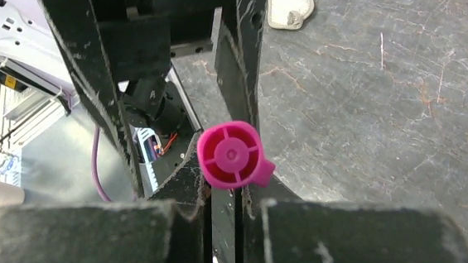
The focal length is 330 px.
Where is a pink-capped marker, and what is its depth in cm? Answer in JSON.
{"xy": [233, 161], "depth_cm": 9.1}
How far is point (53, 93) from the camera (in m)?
0.808
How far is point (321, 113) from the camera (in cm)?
49.2
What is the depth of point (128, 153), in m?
0.162
